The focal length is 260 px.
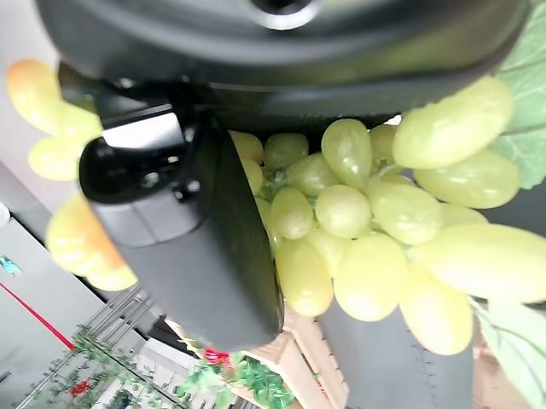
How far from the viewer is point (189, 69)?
0.046 metres

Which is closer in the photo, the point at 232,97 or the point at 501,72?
the point at 232,97

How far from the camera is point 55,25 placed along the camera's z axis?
42 millimetres

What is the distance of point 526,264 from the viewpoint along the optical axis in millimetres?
73

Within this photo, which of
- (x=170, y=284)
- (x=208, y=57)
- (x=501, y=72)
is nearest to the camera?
(x=208, y=57)

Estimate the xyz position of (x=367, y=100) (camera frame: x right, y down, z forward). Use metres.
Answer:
(0.022, -0.025, 0.059)

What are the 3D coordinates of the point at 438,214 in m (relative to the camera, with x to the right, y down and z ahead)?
(0.056, 0.001, 0.087)

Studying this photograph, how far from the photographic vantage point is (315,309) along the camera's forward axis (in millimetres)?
97

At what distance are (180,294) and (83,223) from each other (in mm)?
51

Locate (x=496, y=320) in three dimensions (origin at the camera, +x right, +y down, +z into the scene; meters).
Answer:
(0.096, 0.046, 0.109)

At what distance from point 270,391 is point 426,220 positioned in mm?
692

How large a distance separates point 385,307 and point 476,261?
31 mm

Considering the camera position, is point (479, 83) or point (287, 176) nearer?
point (479, 83)

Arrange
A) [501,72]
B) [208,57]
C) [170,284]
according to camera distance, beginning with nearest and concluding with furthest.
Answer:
[208,57] < [170,284] < [501,72]

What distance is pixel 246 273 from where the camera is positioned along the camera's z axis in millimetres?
79

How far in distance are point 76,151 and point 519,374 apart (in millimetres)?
195

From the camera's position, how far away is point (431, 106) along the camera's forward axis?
0.253ft

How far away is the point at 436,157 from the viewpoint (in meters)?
0.082

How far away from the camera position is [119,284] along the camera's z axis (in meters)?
0.108

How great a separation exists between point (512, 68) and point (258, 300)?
0.124 metres

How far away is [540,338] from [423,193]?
0.070 m

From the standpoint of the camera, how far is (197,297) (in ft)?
0.242
